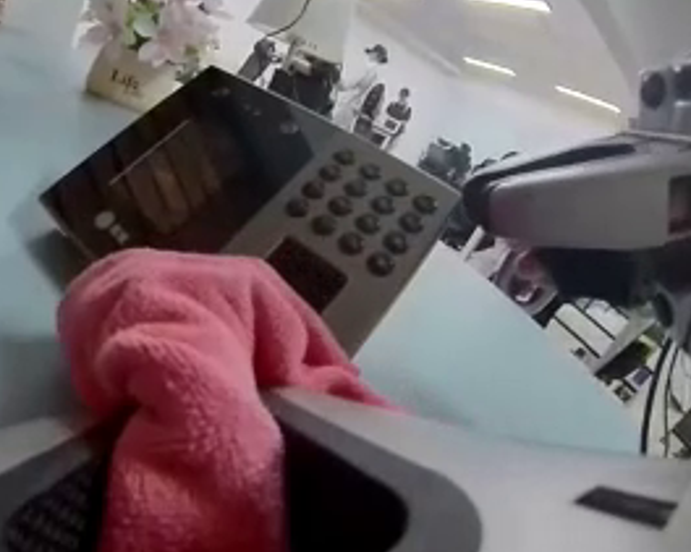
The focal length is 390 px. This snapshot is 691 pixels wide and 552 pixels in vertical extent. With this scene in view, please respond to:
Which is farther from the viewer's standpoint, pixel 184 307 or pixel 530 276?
pixel 530 276

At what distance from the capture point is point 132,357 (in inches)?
3.15

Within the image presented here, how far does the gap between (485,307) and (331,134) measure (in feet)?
1.17

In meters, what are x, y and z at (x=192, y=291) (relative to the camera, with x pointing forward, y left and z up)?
(0.098, 0.038, -0.005)

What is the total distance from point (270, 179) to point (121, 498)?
0.14m

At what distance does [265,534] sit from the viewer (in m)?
0.08

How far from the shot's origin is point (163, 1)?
13.80 inches

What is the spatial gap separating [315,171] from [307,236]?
0.108ft

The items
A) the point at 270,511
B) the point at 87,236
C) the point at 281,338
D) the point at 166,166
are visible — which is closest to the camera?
the point at 270,511

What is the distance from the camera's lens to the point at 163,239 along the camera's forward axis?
0.496 feet

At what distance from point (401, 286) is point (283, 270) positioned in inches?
1.73

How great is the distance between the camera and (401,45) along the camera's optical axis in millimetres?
5044

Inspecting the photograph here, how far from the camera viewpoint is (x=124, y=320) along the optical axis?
0.09 m

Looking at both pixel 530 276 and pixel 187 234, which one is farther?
pixel 530 276

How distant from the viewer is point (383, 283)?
155mm

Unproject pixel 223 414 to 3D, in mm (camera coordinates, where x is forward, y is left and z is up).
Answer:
(79, 23, -29)

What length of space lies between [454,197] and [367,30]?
5.50m

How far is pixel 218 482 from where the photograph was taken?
0.241ft

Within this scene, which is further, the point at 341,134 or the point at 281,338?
the point at 341,134

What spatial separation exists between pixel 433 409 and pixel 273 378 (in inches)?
6.29

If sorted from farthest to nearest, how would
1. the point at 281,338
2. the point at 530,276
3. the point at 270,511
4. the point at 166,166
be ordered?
the point at 530,276 → the point at 166,166 → the point at 281,338 → the point at 270,511

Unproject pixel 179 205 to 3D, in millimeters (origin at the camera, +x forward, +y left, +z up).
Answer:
(158, 70, 30)

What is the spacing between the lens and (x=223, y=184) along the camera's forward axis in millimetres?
165
